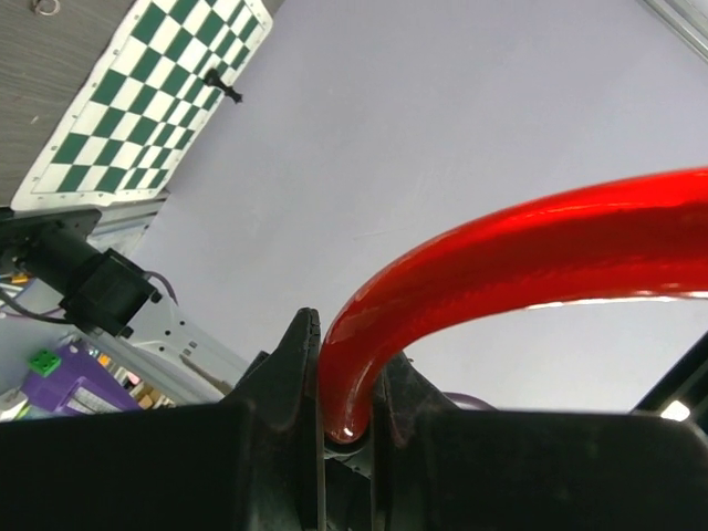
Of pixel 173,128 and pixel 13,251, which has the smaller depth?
Pixel 13,251
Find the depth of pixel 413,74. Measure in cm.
Roughly 78.4cm
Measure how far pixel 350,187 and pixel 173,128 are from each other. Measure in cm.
Roughly 29.5cm
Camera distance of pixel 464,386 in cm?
Roughly 89.0cm
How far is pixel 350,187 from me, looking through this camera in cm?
Roughly 82.4cm
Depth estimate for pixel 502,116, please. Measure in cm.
Roughly 79.2cm
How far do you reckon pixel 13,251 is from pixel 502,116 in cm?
Roughly 70.9cm
